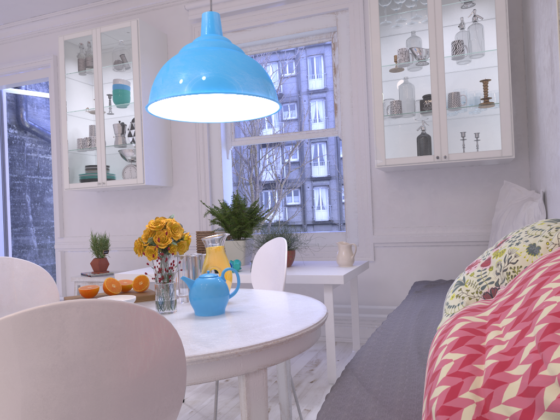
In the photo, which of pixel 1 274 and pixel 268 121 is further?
pixel 268 121

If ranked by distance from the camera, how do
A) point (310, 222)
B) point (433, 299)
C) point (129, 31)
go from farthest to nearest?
point (310, 222) → point (129, 31) → point (433, 299)

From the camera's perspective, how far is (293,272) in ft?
9.20

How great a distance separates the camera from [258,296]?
1.97 meters

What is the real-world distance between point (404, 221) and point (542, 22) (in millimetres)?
1511

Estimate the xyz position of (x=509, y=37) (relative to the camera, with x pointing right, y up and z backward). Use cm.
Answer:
(153, 115, -323)

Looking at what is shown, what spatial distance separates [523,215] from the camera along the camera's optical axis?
9.11 feet

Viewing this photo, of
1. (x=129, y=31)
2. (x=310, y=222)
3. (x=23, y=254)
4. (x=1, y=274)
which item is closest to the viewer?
(x=1, y=274)

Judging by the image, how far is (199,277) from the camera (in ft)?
5.43

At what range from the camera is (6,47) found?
4.84 meters

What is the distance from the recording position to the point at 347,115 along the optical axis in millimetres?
3656

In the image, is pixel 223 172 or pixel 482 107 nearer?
pixel 482 107

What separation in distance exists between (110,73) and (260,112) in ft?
7.19

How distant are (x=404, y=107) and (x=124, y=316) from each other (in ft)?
8.71

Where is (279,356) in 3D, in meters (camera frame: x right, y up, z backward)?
(0.00, -0.40, -1.33)

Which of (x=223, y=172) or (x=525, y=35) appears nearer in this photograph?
(x=525, y=35)

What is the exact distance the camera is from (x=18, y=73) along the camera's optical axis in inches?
191

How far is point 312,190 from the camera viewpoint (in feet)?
23.6

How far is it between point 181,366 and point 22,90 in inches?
213

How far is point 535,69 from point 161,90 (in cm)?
215

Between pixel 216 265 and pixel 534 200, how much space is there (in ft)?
6.55

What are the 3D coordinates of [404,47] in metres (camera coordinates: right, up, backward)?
(0.79, 1.04, -3.09)

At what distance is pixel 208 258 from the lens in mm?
1832
